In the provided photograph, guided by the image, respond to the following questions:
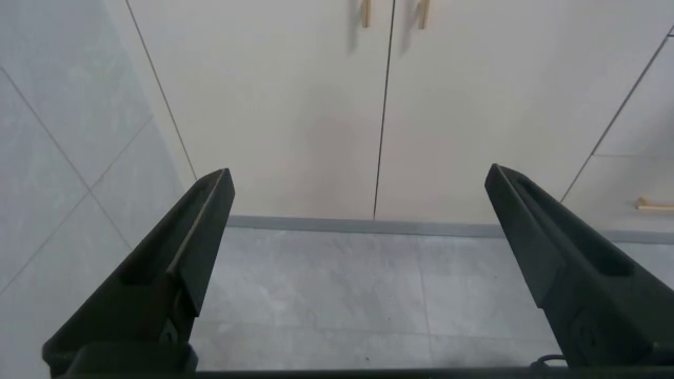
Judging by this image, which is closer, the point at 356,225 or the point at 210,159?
the point at 210,159

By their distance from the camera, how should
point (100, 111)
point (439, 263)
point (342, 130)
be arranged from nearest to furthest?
point (100, 111), point (342, 130), point (439, 263)

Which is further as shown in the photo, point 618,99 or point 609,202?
point 609,202

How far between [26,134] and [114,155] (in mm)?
157

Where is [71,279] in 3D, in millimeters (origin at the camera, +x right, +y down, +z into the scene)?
(-373, 125, 481)

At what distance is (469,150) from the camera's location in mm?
705

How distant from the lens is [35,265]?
1.387ft

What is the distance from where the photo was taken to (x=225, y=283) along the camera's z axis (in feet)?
2.88

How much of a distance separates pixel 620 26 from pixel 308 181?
0.61m

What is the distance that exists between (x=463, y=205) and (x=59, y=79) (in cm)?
79.1

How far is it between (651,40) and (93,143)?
871 millimetres

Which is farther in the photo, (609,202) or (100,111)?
(609,202)

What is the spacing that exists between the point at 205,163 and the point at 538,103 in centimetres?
67.6

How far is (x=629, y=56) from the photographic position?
1.813 feet

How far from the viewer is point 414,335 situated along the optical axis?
780mm

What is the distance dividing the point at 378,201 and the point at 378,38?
0.39 meters

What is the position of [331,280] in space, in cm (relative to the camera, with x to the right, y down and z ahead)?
(-1.3, 23.0, 88.6)

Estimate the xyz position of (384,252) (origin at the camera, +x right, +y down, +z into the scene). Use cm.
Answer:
(13.3, 16.7, 94.2)

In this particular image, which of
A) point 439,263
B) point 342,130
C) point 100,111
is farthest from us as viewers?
point 439,263

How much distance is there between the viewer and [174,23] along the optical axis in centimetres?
55.2

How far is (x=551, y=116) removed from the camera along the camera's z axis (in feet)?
2.09

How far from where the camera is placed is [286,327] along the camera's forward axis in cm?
79.9

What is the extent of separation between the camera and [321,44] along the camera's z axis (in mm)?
567
